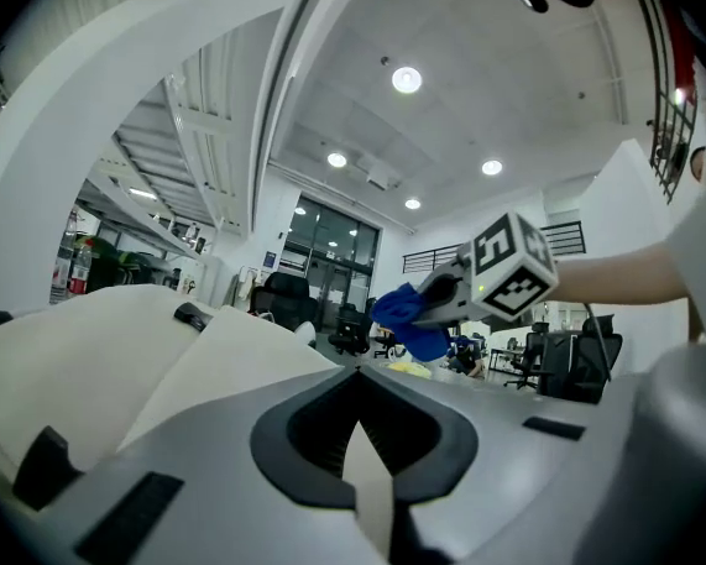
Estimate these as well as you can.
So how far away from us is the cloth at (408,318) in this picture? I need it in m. 0.26 m.
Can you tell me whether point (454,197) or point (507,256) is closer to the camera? Point (507,256).
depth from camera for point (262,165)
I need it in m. 2.20 m.
